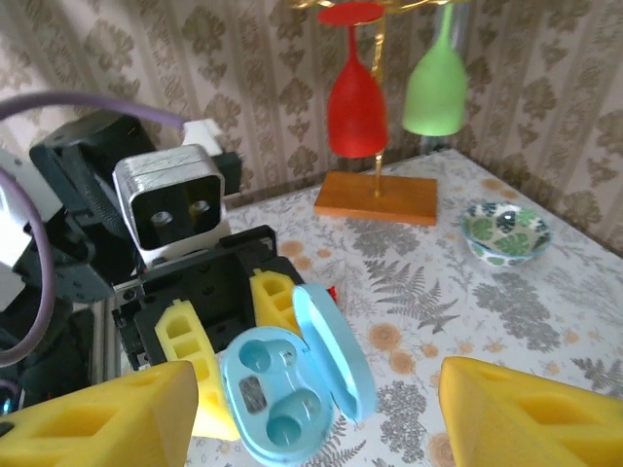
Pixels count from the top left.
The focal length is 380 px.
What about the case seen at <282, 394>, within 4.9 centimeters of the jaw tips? no
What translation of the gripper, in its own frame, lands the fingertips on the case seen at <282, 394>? left by 1.4 centimeters, then down by 5.4 centimeters, then forward by 4.3 centimeters
